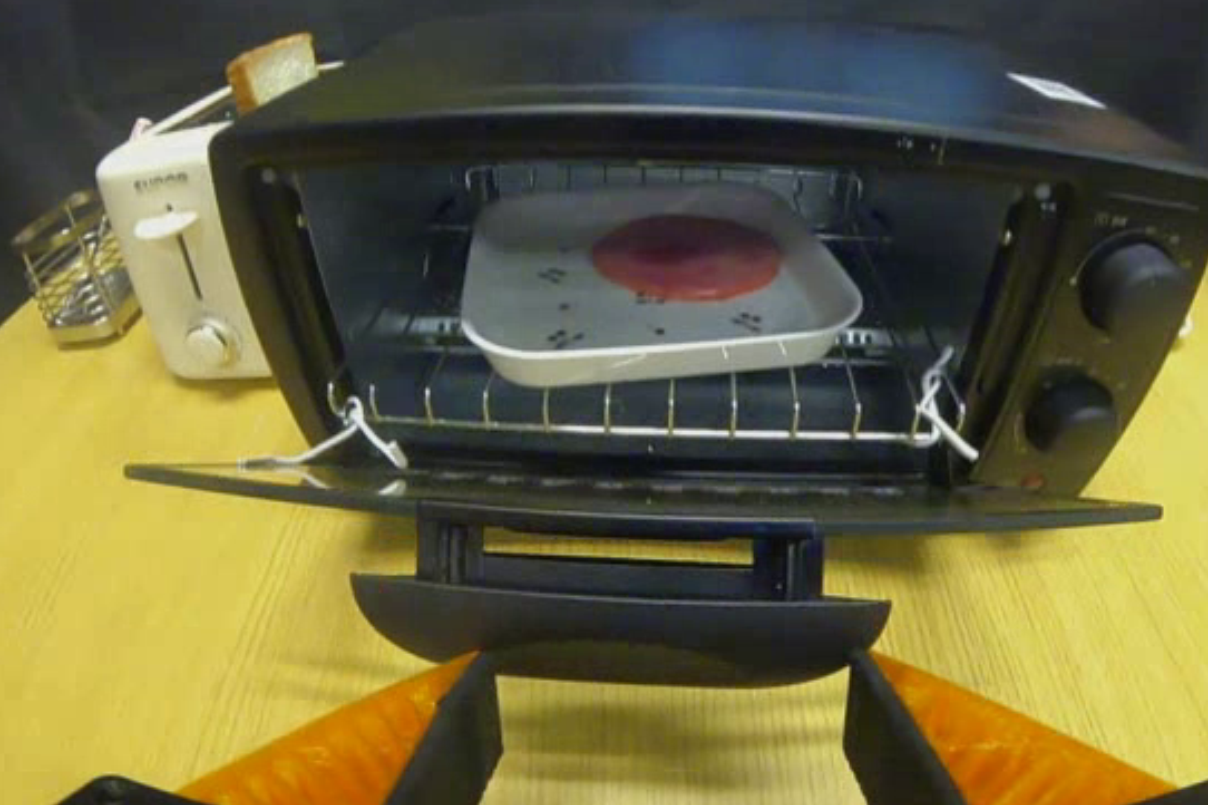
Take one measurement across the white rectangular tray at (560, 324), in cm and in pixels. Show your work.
Actual size: about 15.0 cm
Edges: (462, 294), (845, 272)
Size in pixels = sqrt((845 - 462)^2 + (294 - 272)^2) = 384 px
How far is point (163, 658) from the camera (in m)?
0.21
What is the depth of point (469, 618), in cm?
14.1
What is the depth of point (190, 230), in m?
0.28
